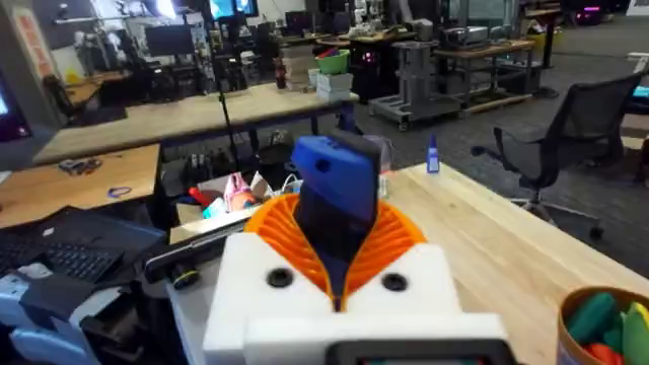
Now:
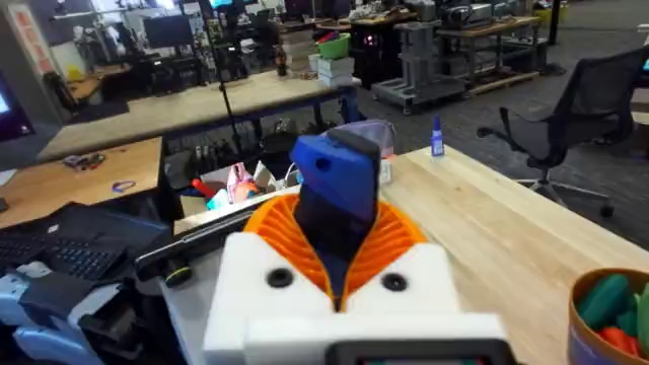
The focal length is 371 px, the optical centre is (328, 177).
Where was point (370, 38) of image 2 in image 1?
[368, 54]
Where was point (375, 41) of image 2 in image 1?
[373, 58]
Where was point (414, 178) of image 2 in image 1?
[409, 194]
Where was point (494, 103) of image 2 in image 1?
[488, 123]
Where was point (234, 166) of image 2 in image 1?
[232, 175]
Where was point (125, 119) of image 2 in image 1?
[122, 125]
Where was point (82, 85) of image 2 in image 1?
[80, 90]
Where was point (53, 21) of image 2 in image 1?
[54, 26]
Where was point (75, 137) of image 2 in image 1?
[72, 141]
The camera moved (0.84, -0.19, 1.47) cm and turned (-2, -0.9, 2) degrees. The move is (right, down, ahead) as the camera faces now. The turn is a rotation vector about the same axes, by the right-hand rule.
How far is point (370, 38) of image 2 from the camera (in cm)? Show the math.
Match in image 1: (368, 54)
Lens distortion: small
With the camera's turn undone = (368, 54) rotated by (2, 0.9, -2) degrees = (370, 38)
Shift in x = 370 - 370 = 0 px, too small to triangulate
Depth by eye ≈ 459.1 cm
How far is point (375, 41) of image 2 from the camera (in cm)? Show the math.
Match in image 1: (373, 58)
Lens distortion: small
With the camera's turn undone = (373, 58) rotated by (2, 0.9, -2) degrees = (375, 42)
Shift in y = 42 - 41 = 1 px, too small to triangulate
Depth by eye ≈ 460.8 cm
